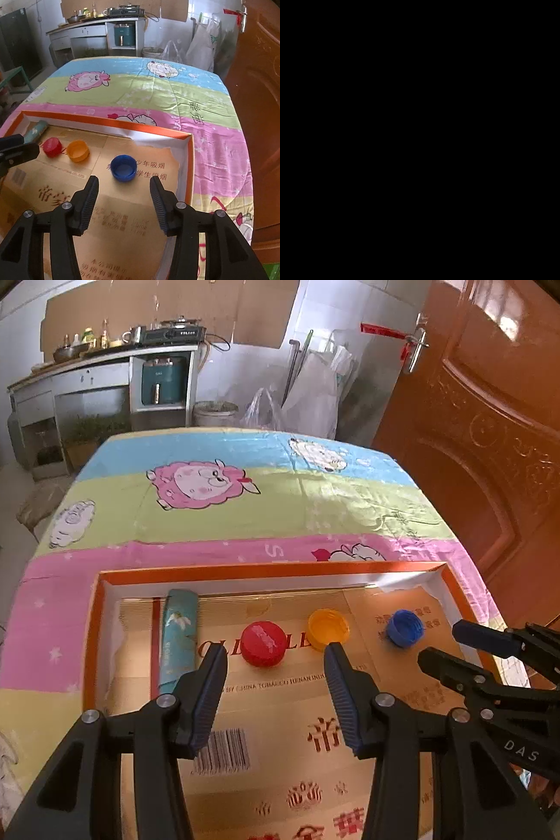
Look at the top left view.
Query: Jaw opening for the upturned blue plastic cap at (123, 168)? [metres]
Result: roughly 0.031 metres
